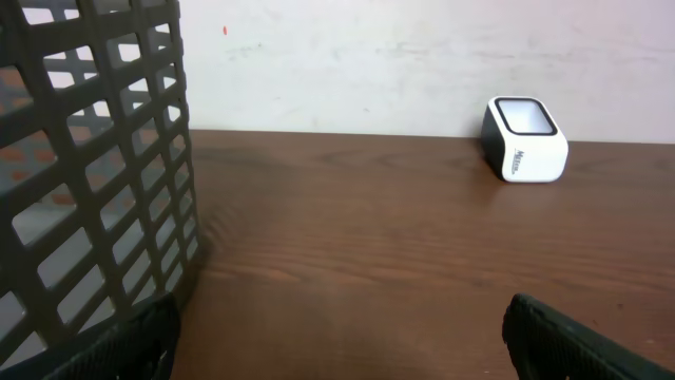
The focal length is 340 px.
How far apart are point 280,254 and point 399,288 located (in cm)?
12.4

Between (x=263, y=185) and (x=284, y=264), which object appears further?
(x=263, y=185)

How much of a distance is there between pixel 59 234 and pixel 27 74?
6.2 centimetres

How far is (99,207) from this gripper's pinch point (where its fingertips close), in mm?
133

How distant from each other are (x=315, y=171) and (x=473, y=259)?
0.808ft

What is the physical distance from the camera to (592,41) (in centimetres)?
52.1

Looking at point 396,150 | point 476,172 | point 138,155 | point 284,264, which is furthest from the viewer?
point 396,150

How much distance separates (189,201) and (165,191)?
0.033m

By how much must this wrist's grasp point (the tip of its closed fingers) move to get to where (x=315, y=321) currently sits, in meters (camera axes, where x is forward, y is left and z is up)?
(0.191, 0.019, -0.076)

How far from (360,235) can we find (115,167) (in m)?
0.252

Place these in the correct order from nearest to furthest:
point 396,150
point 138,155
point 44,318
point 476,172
point 44,318, point 138,155, point 476,172, point 396,150

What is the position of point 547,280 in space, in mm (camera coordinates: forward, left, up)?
(329, -201, -87)

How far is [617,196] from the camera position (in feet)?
1.488

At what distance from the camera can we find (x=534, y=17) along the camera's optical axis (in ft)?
1.667

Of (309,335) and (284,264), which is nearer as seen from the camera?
(309,335)

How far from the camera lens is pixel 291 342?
27.0cm

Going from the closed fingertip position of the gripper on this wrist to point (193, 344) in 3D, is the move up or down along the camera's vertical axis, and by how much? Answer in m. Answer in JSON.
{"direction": "down", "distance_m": 0.087}

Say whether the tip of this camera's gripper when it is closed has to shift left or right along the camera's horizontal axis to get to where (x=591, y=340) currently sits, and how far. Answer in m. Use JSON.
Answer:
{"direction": "right", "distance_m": 0.050}

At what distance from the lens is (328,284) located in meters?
0.321

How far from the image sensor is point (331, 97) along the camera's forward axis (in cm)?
58.5

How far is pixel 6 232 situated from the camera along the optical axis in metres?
0.116

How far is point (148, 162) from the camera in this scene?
0.655ft

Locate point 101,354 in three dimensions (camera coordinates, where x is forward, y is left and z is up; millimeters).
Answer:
(70, 49, -34)

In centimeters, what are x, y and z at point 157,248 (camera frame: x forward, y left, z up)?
(22.2, 11.9, -3.8)

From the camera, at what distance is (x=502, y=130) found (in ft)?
1.531

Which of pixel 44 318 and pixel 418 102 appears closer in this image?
pixel 44 318

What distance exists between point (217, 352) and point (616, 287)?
36.3 centimetres
